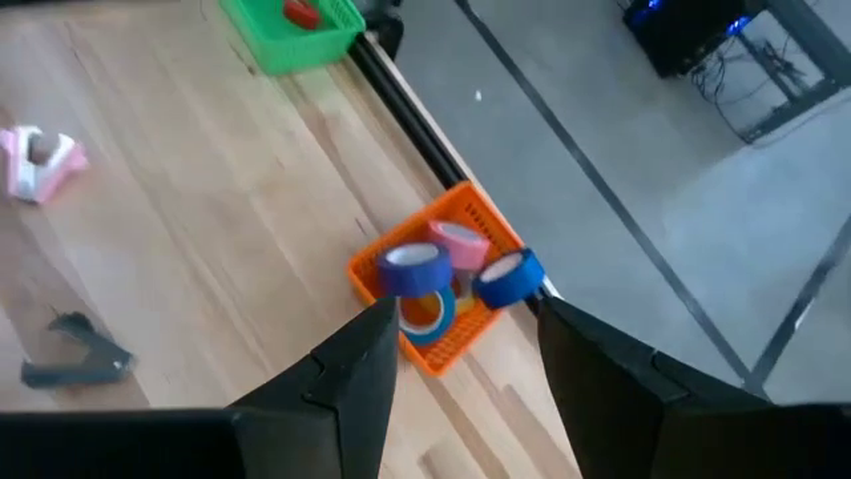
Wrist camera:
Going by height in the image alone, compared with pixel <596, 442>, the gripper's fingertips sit higher.
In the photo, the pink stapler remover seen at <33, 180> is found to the left of the gripper.
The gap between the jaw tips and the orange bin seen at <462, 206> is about 12 inches.
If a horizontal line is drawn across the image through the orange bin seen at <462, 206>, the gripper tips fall below it.
